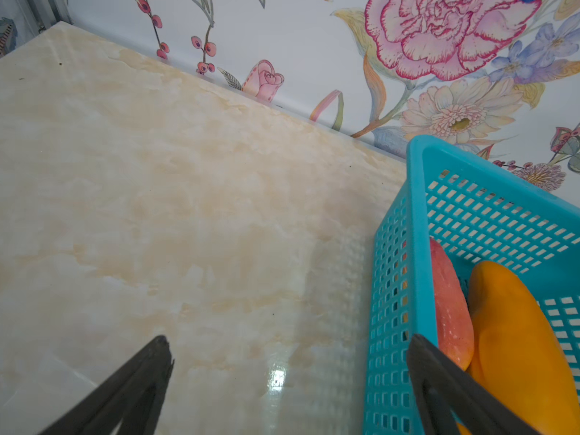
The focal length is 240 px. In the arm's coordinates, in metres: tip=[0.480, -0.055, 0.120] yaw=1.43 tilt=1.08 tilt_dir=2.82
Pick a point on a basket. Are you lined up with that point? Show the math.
Basket: pixel (487, 215)
Going straight down, the gripper lands at: (244, 365)
Offset right in the picture: about 0.220 m
Offset up in the picture: about 0.121 m
Picture right, in the arm's axes = (cos(yaw), sin(yaw)) = (cos(1.43), sin(1.43)) = (0.140, 0.990)
Picture up, in the arm's axes = (-sin(yaw), cos(yaw)) = (-0.990, 0.140)
Move = offset right * picture right + offset up * picture up = 0.220 * (0.140, 0.990) + 0.121 * (-0.990, 0.140) = (-0.089, 0.235) m
Goal = tip + move = (0.480, -0.055) + (-0.089, 0.235) = (0.391, 0.180) m
Distance to move = sqrt((-0.089)^2 + 0.235^2) = 0.251 m
Lined up (within 0.02 m)? 0.251 >= 0.02, so no
